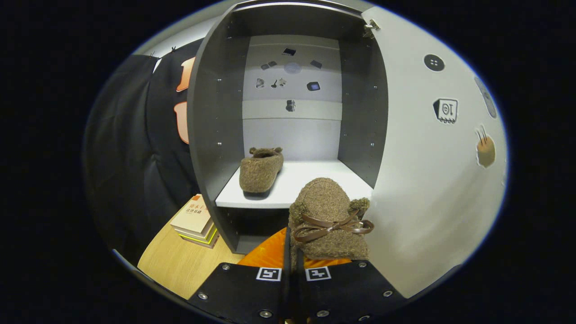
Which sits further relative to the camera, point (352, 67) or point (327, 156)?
point (327, 156)

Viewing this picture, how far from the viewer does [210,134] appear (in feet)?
0.825

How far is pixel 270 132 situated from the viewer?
19.38 inches

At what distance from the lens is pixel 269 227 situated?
16.31 inches

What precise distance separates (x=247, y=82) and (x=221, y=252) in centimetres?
68.5

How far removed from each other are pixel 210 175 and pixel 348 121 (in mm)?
430

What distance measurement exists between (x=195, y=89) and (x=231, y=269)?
27.2cm

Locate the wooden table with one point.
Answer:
(180, 266)

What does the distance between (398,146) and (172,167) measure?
3.115 feet

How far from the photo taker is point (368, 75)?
10.27 inches

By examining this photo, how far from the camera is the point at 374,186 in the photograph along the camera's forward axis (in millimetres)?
310

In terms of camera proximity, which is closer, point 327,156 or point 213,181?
point 213,181

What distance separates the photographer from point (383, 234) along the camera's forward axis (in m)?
0.226

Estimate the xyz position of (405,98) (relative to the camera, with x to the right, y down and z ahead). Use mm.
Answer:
(187, -132, 161)

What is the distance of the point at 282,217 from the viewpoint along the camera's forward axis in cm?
45.9

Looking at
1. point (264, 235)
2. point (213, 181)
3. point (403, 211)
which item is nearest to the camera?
point (403, 211)

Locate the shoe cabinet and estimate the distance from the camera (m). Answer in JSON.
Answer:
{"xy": [216, 126], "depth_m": 0.272}

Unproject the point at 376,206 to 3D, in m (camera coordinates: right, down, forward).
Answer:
(0.182, 0.096, 0.269)

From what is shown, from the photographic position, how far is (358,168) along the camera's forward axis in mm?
396

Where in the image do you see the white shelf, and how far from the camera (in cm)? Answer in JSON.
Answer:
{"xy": [306, 172], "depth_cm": 42.3}
